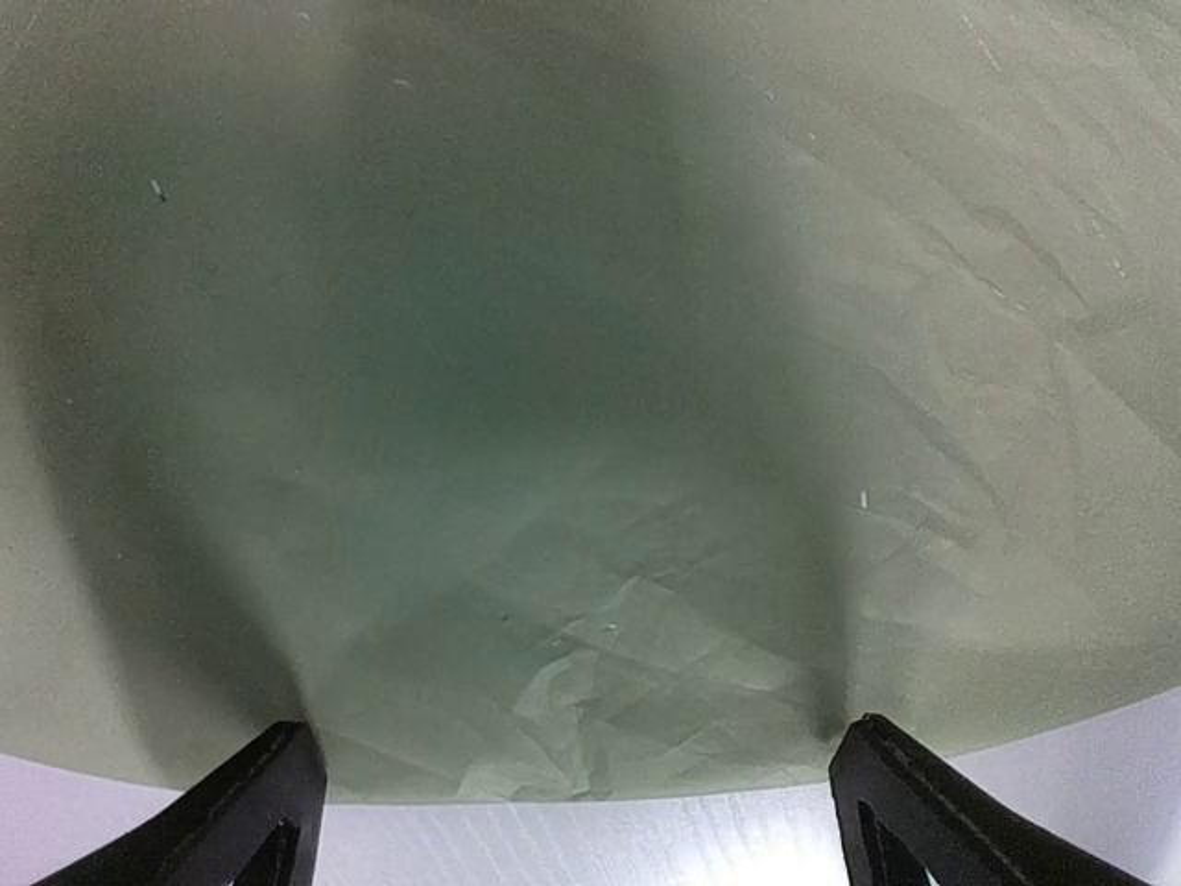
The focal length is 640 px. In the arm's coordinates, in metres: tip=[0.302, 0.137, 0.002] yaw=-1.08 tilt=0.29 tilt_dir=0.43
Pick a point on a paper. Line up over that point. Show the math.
Paper: at (591, 370)
Going straight down, the gripper lands at: (589, 735)
Error right in the picture ≈ 0.000 m
Error up in the picture ≈ 0.061 m
Picture right, in the arm's axes = (cos(yaw), sin(yaw)) = (cos(-1.08), sin(-1.08)) = (0.471, -0.882)
Picture up, in the arm's axes = (-sin(yaw), cos(yaw)) = (0.882, 0.471)
Move = error right · picture right + error up · picture up = 0.000 · (0.471, -0.882) + 0.061 · (0.882, 0.471) = (0.054, 0.029) m
Goal = tip + move = (0.302, 0.137) + (0.054, 0.029) = (0.356, 0.166) m
Length of the move = √(0.054² + 0.029²) = 0.061 m
Lined up to begin with (within 0.02 m)? 0.061 ≥ 0.02, so no
